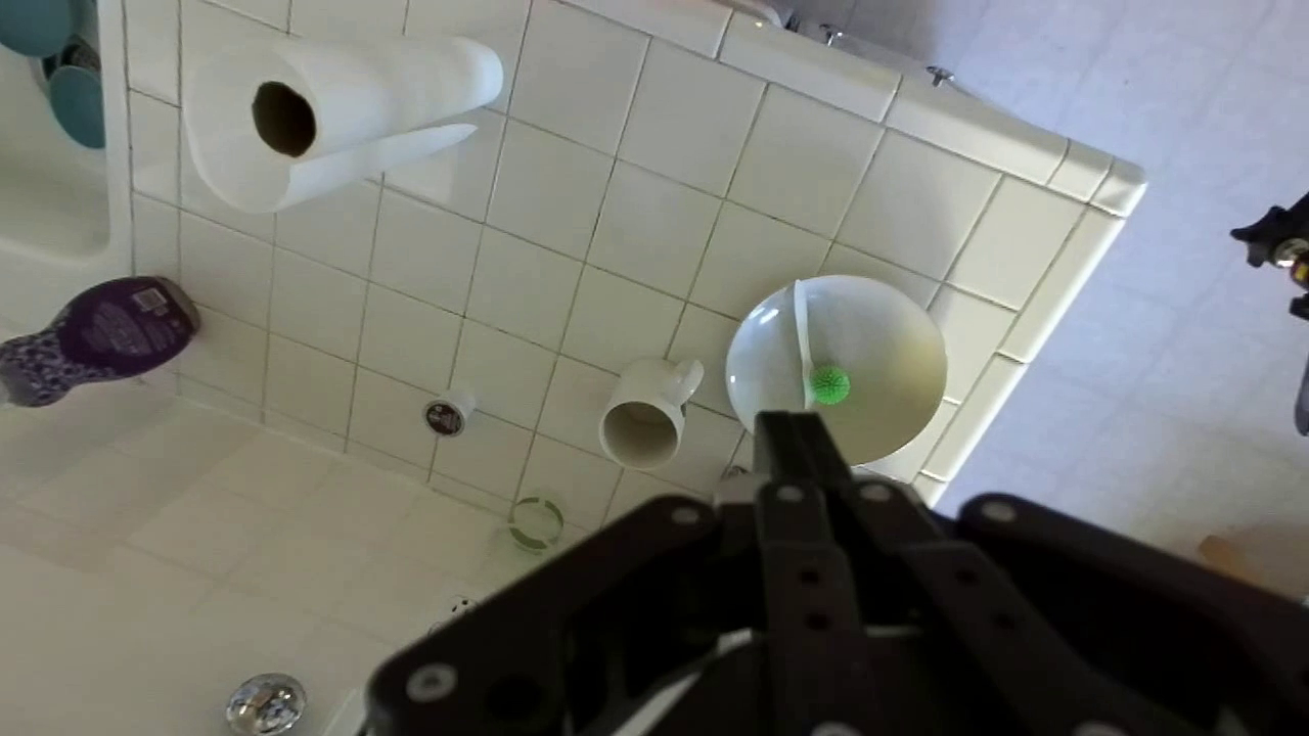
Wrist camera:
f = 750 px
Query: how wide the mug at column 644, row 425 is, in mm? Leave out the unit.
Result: 78
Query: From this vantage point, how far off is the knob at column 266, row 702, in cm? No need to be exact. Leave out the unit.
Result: 34
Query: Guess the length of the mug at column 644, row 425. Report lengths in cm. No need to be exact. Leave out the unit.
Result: 12
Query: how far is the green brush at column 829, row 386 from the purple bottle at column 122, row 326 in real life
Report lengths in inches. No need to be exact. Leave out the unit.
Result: 29
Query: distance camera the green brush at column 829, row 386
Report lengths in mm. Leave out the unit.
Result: 757
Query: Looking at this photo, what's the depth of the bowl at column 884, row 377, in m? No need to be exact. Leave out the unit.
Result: 0.76
